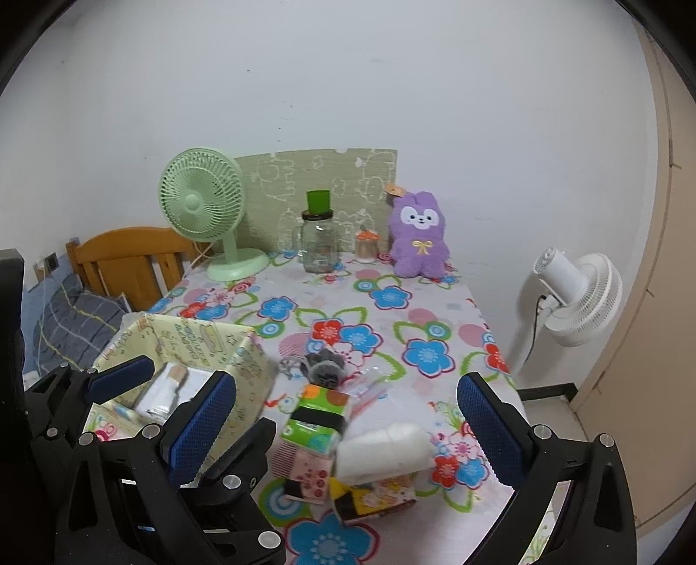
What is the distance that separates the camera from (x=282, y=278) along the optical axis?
60.6 centimetres

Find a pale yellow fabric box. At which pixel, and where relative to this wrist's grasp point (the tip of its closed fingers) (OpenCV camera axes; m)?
(191,339), offset (-0.203, 0.018, 0.178)

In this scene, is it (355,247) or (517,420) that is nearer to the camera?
(517,420)

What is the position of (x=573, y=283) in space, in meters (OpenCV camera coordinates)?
(0.592, -0.038, 0.508)

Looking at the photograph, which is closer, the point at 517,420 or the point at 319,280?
the point at 517,420

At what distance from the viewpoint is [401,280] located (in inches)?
23.05

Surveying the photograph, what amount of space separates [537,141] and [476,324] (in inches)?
22.25

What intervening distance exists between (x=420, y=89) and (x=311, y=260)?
0.513 meters

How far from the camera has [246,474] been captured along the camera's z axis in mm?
83

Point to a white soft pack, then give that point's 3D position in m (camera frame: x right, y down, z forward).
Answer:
(382,447), at (0.033, 0.134, 0.213)

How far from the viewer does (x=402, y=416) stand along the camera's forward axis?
0.967ft

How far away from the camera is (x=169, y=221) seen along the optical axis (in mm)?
507

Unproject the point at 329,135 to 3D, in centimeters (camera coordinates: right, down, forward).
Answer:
(-4.1, -40.6, 58.3)

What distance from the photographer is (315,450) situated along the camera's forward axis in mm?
226

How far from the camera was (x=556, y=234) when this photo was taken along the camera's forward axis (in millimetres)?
630

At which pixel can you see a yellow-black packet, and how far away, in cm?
[375, 495], 19.1 cm

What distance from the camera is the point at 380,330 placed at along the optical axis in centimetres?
43.5

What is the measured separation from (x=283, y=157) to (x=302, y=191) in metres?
0.106

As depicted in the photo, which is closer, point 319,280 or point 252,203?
point 319,280

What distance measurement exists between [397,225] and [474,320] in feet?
0.925

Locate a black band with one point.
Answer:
(317,422)

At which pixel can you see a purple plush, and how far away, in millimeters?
(418, 234), 572 millimeters
